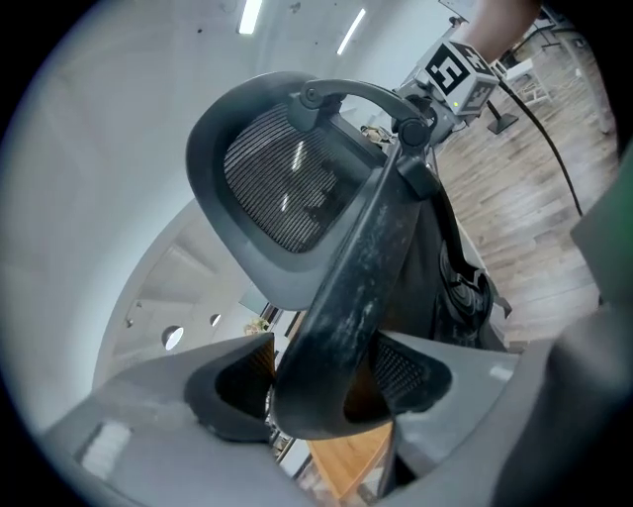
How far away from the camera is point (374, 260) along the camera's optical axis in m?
0.105

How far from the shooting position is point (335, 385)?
87mm

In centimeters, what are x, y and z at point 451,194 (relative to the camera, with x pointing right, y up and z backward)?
(157.2, 73.1, -135.8)

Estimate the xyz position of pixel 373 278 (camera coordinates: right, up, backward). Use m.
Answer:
(0.039, -0.016, -0.103)

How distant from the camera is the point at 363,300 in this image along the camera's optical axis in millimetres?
100

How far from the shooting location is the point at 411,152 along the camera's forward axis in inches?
4.22

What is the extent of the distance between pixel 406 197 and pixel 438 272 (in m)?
0.233

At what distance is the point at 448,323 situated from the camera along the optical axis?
233 millimetres

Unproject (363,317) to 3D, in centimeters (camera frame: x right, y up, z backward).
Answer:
(3.1, -4.3, -9.8)

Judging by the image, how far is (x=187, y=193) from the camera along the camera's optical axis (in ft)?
3.550

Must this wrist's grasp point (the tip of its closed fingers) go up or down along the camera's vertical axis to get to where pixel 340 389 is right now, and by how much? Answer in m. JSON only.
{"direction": "down", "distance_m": 0.044}

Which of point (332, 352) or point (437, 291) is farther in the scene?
point (437, 291)

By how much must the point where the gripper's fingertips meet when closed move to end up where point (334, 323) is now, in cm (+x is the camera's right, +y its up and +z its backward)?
(0.3, 0.8, 1.4)

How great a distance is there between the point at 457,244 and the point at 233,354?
51.8 centimetres

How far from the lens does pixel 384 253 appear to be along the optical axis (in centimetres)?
10.7

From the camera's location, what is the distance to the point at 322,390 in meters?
0.085

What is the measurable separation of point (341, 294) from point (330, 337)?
3.0 cm

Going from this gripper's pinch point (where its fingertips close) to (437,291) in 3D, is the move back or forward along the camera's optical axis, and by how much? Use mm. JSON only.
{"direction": "forward", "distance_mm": 129}

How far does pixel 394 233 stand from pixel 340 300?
6.7cm

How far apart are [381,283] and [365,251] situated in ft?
0.088

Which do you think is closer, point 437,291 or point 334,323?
point 334,323

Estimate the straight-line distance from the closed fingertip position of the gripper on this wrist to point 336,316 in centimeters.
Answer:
1.9

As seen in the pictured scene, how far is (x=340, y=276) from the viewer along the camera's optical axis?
0.331 feet

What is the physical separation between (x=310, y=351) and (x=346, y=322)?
3.2 cm
